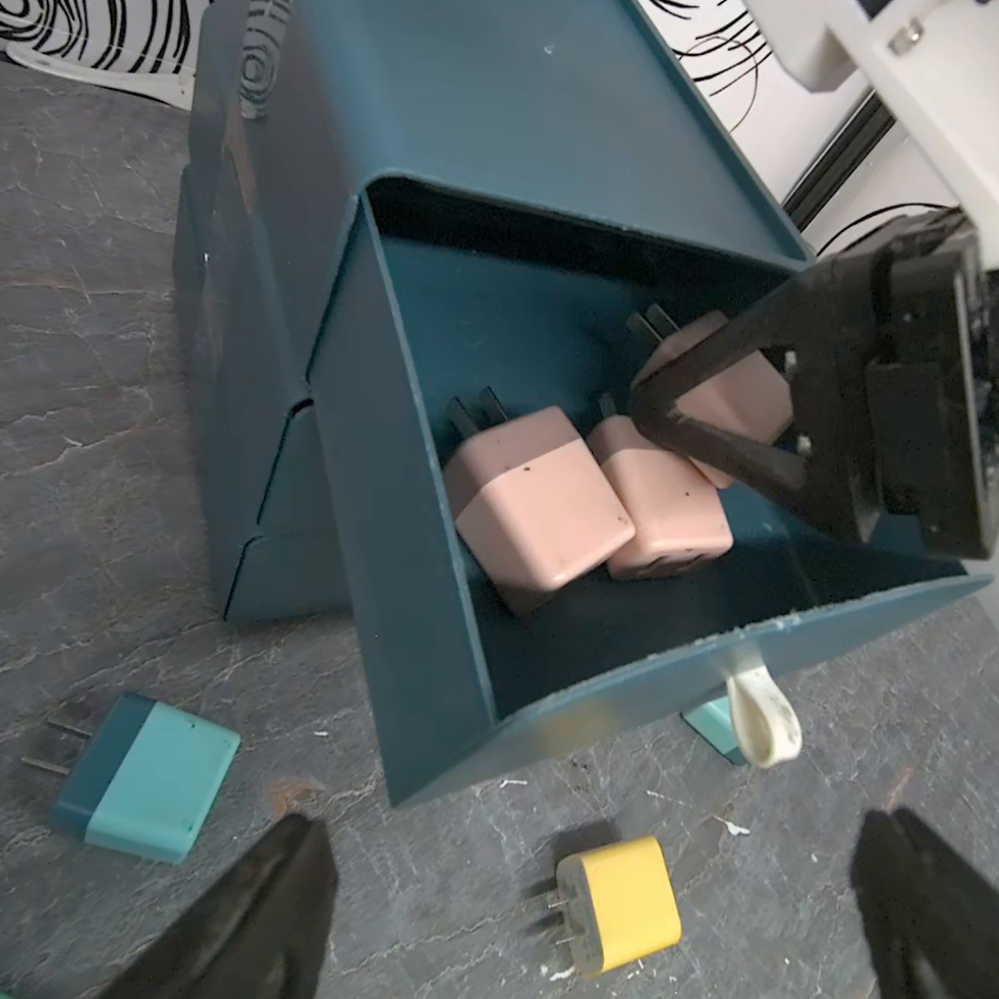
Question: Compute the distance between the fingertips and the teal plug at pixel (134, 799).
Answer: 21.1 centimeters

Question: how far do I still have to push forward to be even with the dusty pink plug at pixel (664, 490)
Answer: 12.7 centimeters

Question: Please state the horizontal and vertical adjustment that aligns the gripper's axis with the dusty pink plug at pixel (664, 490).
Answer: right: 2.3 centimeters, down: 2.0 centimeters

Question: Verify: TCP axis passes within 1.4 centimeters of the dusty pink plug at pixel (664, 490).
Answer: no

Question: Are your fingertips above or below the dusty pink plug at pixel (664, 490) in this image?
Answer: below

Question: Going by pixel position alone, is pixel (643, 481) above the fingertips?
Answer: yes

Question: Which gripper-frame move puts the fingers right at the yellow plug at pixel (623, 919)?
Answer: right: 1.3 centimeters, down: 20.7 centimeters, forward: 11.3 centimeters

